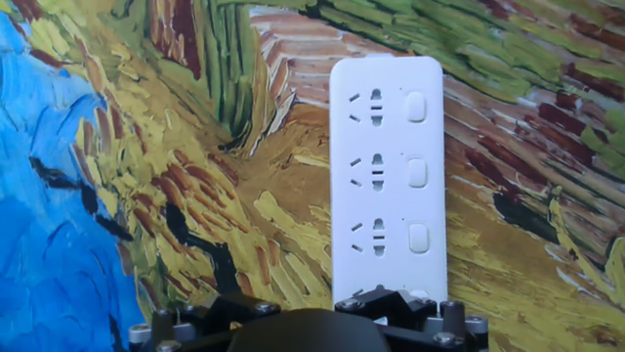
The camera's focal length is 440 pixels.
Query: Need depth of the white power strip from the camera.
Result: 28.5 centimeters
